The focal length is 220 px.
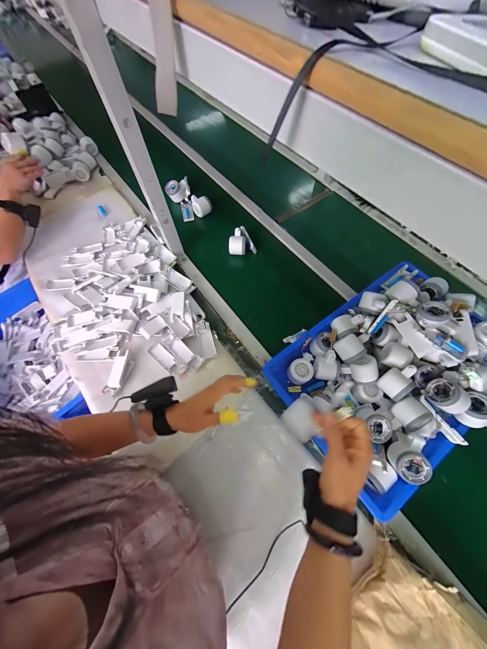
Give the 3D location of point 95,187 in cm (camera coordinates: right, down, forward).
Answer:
(-58.8, -54.7, 89.2)

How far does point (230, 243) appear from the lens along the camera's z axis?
2.416 ft

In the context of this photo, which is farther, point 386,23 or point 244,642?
point 244,642

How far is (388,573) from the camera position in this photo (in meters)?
0.385

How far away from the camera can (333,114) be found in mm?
154

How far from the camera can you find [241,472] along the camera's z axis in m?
0.516

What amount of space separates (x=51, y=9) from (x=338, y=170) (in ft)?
8.715

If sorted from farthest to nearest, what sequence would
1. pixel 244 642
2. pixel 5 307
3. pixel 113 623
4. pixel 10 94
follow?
pixel 10 94 > pixel 5 307 > pixel 244 642 > pixel 113 623

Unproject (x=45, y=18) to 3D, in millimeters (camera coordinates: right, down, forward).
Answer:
(-1353, -2092, 1535)

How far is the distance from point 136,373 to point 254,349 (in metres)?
0.320

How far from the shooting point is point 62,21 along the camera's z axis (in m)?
1.463

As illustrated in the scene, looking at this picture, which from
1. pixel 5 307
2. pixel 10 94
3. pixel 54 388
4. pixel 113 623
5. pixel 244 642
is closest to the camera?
pixel 113 623

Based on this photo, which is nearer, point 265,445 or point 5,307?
point 265,445

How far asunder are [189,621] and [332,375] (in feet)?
1.485

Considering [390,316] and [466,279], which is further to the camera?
[466,279]

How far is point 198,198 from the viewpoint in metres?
0.805

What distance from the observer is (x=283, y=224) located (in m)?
0.862

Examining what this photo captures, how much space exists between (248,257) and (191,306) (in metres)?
0.279

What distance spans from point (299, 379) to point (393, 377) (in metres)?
0.200

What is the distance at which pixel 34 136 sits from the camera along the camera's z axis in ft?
2.769

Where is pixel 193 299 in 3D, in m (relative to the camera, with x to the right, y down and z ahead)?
(-0.151, -0.076, 0.680)

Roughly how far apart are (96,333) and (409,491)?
798 millimetres

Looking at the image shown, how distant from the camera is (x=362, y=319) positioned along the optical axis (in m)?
0.542
